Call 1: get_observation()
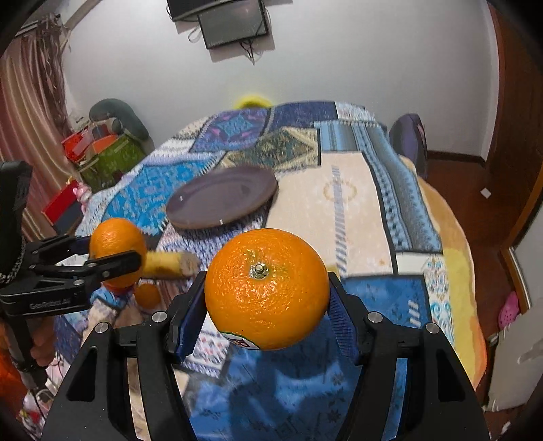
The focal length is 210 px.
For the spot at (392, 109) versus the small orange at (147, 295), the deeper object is the spot at (392, 109).
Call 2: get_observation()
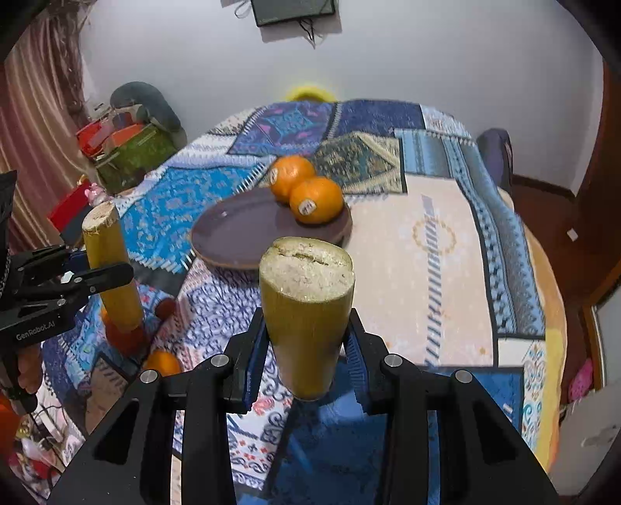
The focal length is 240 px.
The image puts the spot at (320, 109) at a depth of 521mm.
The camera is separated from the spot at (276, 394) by 167mm.
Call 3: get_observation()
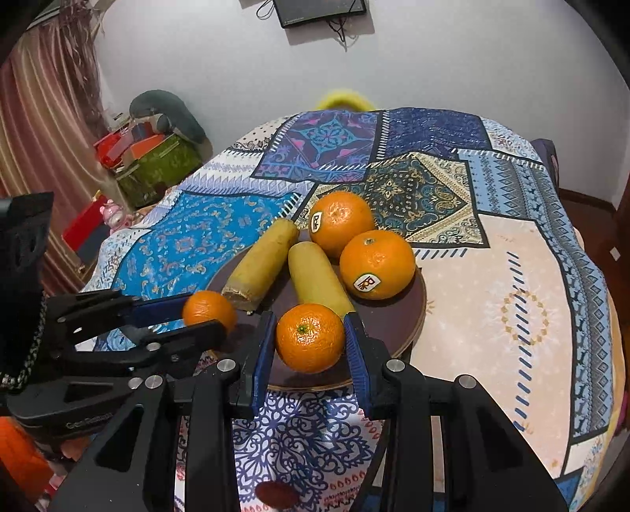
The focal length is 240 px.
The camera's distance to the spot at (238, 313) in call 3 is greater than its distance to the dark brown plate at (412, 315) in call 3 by 43mm.
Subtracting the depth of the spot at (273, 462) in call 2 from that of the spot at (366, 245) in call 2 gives 120mm.
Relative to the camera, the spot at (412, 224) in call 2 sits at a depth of 259mm.
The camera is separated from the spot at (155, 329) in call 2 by 222mm.
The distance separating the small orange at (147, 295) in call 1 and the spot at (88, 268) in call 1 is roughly 128mm.
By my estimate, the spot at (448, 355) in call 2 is 164mm from the camera.
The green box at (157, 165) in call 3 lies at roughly 1142mm from the camera.
